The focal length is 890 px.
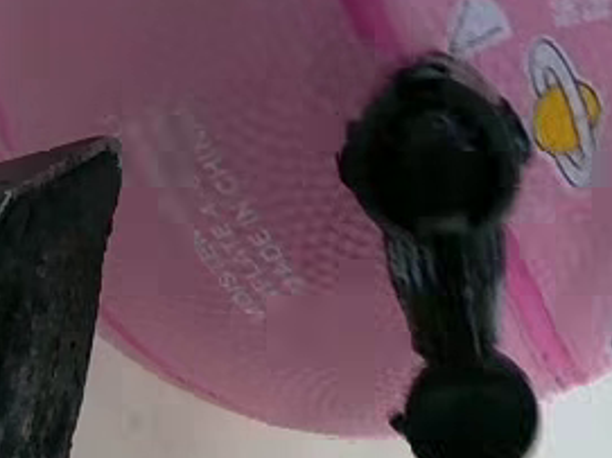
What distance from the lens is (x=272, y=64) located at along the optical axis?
10.0 centimetres

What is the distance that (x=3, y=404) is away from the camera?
7.3cm

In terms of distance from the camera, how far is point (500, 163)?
0.083 meters

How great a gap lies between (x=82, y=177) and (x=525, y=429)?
49mm

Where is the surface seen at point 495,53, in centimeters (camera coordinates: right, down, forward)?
(2.1, -2.0, 9.6)

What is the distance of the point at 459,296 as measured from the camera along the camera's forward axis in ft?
0.283

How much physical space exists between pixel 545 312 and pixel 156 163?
0.051 meters

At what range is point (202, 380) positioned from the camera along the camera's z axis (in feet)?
0.431

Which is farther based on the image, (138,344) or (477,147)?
(138,344)

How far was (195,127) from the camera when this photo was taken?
4.16 inches

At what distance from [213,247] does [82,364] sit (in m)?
0.026

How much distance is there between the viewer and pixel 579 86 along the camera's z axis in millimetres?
101

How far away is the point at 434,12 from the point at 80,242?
44 mm

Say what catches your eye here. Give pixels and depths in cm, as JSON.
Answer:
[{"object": "ball", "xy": [269, 25], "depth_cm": 9.8}]

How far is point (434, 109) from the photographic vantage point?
0.084 m

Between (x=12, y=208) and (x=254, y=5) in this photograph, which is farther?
(x=254, y=5)

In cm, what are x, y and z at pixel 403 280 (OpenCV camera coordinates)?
(1.0, 0.5, 8.9)
